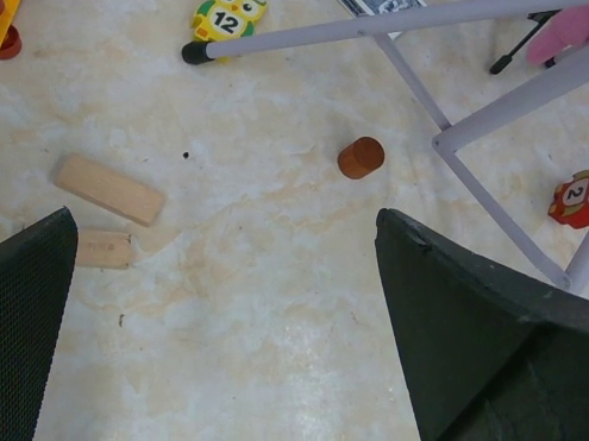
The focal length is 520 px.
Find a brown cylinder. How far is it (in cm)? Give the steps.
Location: (363, 156)
Edge pixels: (342, 170), (381, 145)
Size in pixels = √((381 − 342)² + (170 − 145)²) = 46 px
Physical size ≈ 3.8 cm
Depth = focal length × physical size ÷ size in pixels = 520 × 3.8 ÷ 46 = 43.0 cm
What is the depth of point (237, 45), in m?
0.40
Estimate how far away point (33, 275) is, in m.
0.12
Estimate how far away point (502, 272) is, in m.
0.10
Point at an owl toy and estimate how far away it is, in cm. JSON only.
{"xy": [226, 18], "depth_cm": 44.5}
